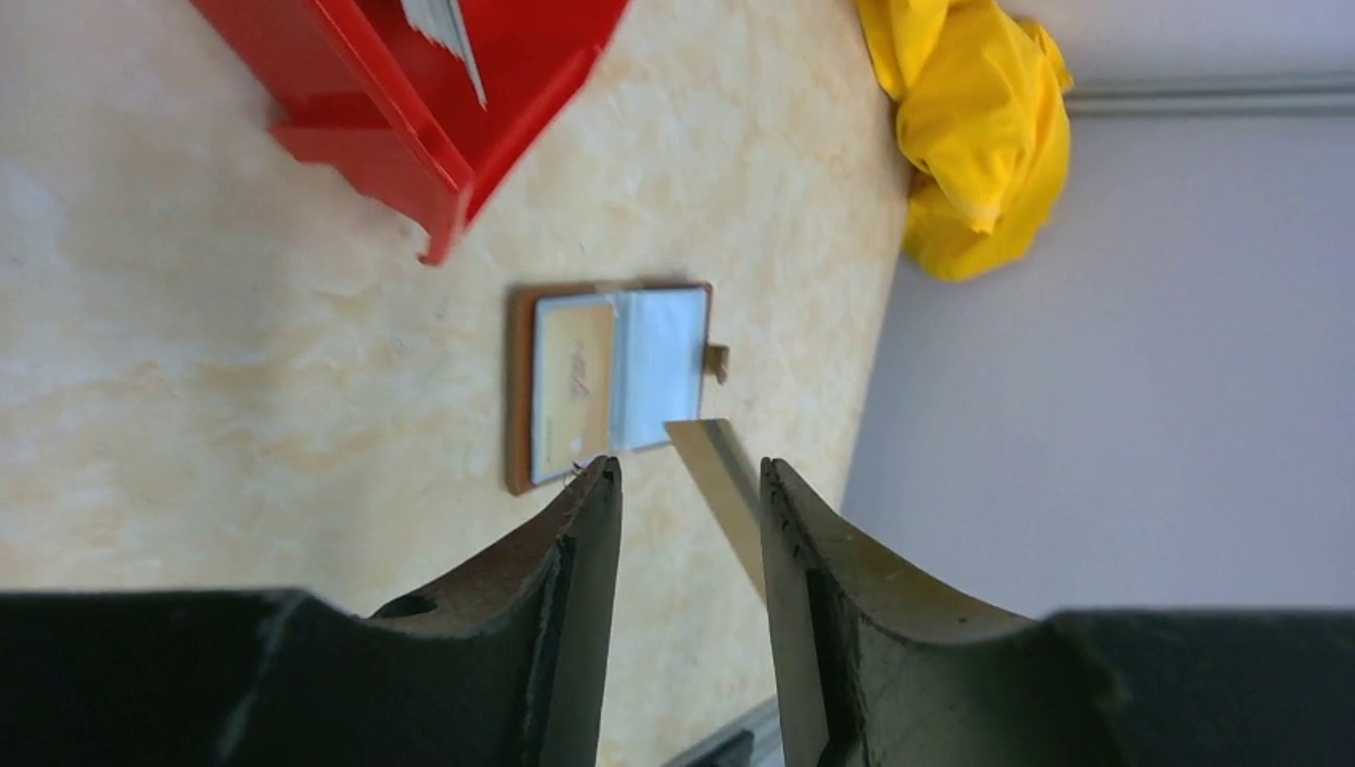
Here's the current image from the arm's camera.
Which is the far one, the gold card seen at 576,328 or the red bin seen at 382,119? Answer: The gold card.
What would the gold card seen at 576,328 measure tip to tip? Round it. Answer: 9 cm.
